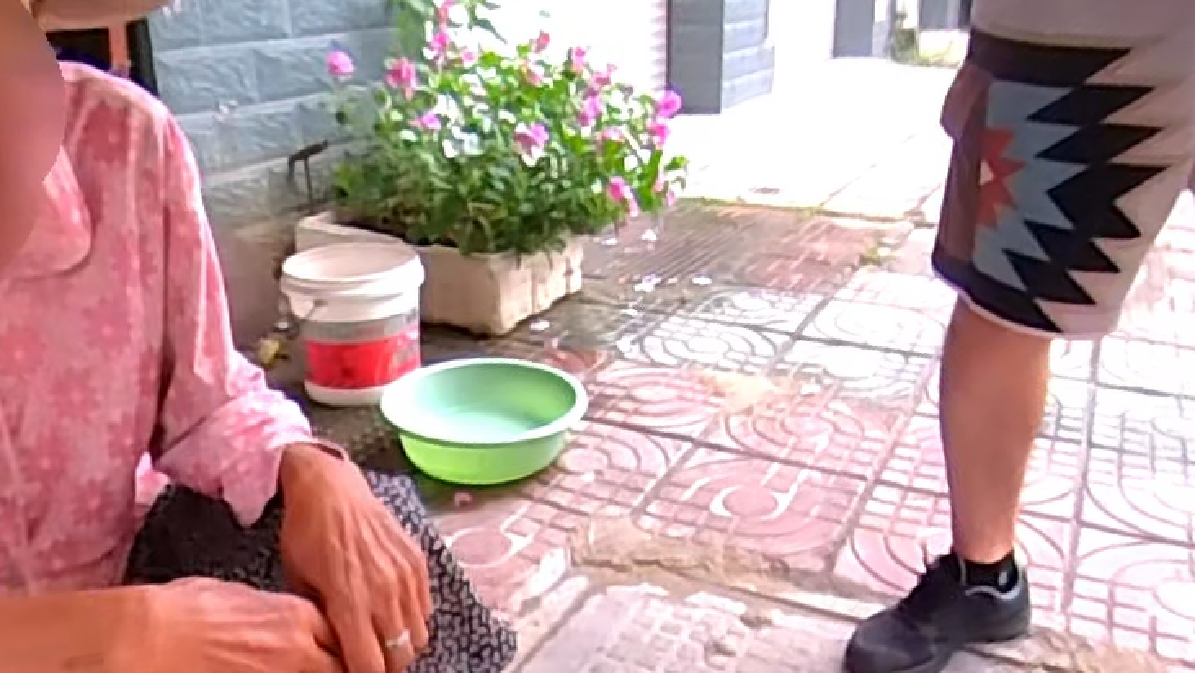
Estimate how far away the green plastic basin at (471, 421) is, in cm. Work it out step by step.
Edge pixels: (379, 407), (587, 407)
Actual size ~ 35.6 cm
Size in the image = 587 - 379 = 208 px
Focal length ~ 1040 px
Distance = focal length * actual size / size in the image = 1040 * 35.6 / 208 = 178.0 cm
